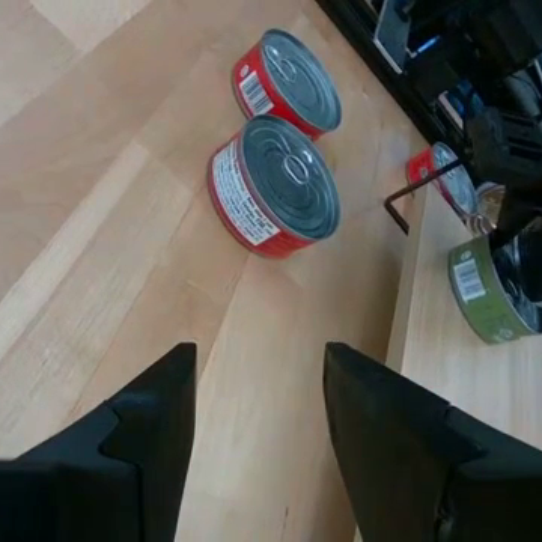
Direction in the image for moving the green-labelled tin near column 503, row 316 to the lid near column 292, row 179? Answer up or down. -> Up.
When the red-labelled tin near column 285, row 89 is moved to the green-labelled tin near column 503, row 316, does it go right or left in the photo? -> Right.
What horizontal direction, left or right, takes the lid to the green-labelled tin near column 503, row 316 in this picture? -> Right.
